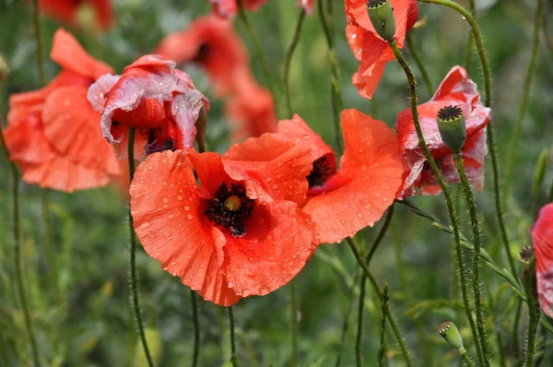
Would you mind estimating how wide the poppy seed pod @ (452, 127) is in centimeters?

About 0.9 centimeters

Longest visible extent of the drooping petal @ (178, 224) in centimeters?

About 5.9 centimeters

To grasp the black flower center @ (230, 208), what opening width is needed in centimeters?

About 2.0 centimeters

Longest visible extent of the poppy seed pod @ (452, 127) in centimeters?

About 1.6 centimeters

How far into the scene is the poppy seed pod @ (452, 127), counting from the camera in centimeters?

About 39.7 centimeters

what depth is the black flower center @ (230, 208) at
Measure in centimeters.

About 44.9 centimeters

